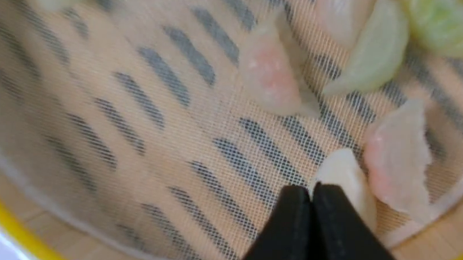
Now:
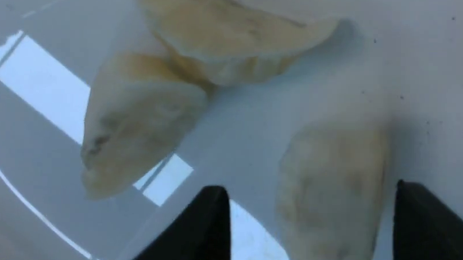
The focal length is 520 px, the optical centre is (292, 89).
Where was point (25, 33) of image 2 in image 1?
out of view
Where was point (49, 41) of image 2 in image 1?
out of view
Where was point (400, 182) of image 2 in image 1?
on the gripper
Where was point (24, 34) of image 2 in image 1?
out of view
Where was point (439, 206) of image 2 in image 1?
on the gripper
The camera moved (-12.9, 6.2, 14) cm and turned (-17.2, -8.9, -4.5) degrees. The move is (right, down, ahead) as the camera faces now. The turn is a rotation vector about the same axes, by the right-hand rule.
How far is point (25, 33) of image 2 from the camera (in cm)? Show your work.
Same point in image 1: out of view, so can't triangulate
Depth by eye ≈ 17.5 cm
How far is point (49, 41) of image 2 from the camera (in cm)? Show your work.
Same point in image 1: out of view, so can't triangulate
Depth by eye ≈ 17.4 cm
